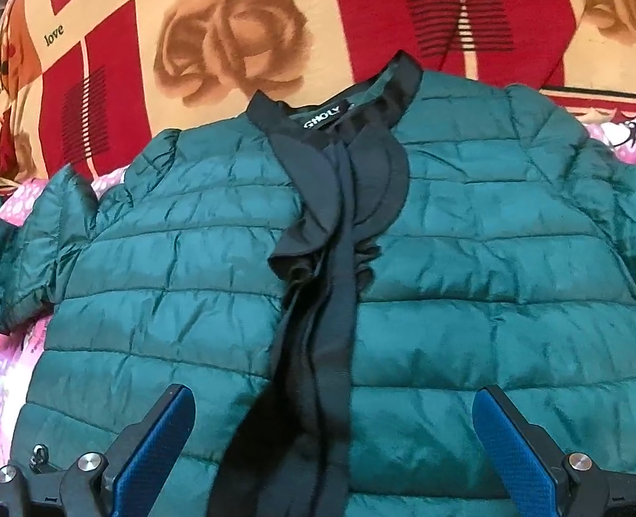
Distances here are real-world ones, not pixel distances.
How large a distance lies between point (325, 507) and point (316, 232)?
0.15 meters

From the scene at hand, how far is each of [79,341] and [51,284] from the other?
0.08 m

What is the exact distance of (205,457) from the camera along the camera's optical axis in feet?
0.43

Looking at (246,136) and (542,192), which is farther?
(246,136)

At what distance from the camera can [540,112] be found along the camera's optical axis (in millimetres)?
233

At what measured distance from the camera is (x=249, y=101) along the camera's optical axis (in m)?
0.35

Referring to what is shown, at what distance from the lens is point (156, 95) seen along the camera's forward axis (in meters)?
0.37

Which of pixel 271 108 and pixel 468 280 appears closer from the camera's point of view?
pixel 468 280

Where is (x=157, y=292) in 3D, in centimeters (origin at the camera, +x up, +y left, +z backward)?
(-2.0, 10.3, -20.3)

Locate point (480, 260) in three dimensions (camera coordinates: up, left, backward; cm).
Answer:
(0.0, -9.2, -18.0)

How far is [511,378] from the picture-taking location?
0.423 ft

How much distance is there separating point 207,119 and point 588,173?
1.258ft

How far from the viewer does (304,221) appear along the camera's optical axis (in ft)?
0.72

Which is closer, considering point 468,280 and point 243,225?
point 468,280

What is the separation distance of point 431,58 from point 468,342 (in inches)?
11.11

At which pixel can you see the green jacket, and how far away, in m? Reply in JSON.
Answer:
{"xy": [354, 286], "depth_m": 0.176}

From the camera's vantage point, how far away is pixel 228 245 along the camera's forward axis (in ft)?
0.71

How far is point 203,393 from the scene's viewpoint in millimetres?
153
